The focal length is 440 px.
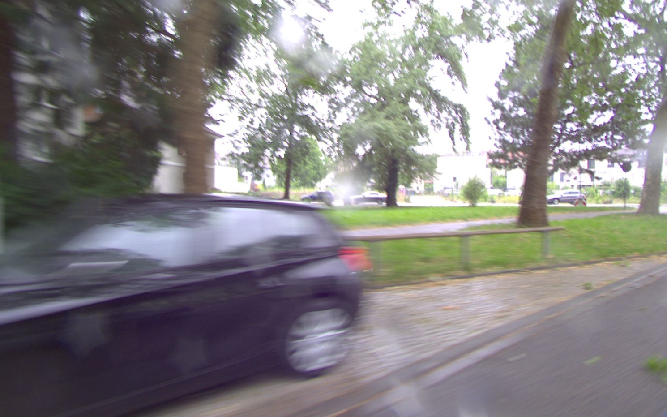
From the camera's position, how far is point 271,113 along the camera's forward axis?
37.6 metres

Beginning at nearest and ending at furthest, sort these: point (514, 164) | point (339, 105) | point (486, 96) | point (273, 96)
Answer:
point (486, 96) → point (514, 164) → point (339, 105) → point (273, 96)

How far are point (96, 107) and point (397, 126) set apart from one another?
74.2 ft

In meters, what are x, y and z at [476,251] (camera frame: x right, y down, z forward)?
(2.92, 0.84, 9.16)

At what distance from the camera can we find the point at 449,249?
9.32 meters

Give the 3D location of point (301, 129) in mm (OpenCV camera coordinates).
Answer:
(-2566, -6075, 35208)

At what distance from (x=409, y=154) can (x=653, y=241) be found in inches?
911

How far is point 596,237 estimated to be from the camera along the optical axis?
443 inches

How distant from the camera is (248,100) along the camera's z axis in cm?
3958

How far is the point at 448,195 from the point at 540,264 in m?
67.4

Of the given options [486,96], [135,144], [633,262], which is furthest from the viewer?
[486,96]

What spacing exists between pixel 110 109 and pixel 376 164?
1021 inches

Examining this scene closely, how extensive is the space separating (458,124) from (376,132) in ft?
49.2

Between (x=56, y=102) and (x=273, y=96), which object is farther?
(x=273, y=96)

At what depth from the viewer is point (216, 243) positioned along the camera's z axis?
4.51m

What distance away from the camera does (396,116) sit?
31390mm

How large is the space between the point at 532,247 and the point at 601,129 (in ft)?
76.8

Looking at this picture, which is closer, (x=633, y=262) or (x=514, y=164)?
(x=633, y=262)

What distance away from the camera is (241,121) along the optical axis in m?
40.4

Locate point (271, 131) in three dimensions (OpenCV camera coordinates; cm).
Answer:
(-528, -623, 3724)

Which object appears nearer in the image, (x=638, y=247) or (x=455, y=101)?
(x=638, y=247)

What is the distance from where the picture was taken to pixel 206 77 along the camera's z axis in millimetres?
6398

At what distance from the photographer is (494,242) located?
10406mm
